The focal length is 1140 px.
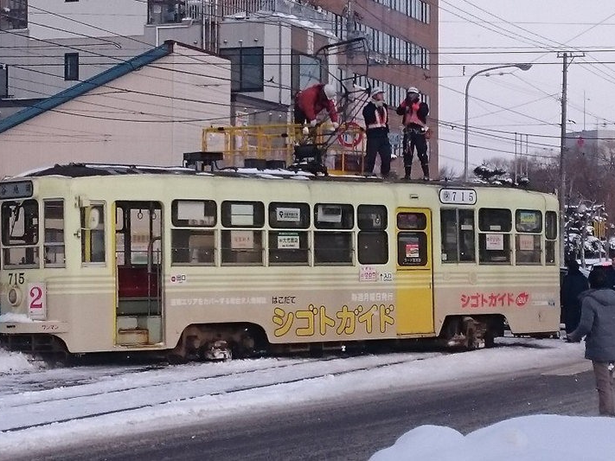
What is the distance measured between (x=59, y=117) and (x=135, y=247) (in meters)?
27.3

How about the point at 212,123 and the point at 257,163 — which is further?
the point at 212,123

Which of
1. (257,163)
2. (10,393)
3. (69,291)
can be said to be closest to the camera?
(10,393)

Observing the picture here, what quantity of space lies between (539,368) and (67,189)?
7838 millimetres

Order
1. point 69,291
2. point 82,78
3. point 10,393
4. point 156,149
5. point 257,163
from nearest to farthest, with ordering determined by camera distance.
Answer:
point 10,393
point 69,291
point 257,163
point 156,149
point 82,78

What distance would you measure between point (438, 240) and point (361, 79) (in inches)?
1497

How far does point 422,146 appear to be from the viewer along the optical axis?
879 inches

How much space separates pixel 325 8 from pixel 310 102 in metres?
39.0

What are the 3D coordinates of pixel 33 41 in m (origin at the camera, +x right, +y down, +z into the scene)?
(-13.02, -9.00, 54.02)

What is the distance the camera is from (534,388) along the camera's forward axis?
1548 cm

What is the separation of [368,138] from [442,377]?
639 cm

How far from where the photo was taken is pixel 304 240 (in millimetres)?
18750

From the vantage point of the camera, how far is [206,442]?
11085mm

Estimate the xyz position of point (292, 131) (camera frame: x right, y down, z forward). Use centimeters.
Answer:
(-30, -204, 2333)

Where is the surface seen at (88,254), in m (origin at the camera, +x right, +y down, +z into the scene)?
(-3.23, 0.36, 16.78)

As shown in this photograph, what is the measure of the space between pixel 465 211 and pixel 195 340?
598 centimetres

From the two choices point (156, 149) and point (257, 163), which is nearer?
point (257, 163)

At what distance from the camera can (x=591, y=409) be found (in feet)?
44.1

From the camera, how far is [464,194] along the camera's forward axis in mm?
20785

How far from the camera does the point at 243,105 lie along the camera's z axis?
47091 millimetres

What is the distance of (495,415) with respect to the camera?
13.1m

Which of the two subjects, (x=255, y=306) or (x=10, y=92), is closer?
(x=255, y=306)

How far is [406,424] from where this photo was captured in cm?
1238
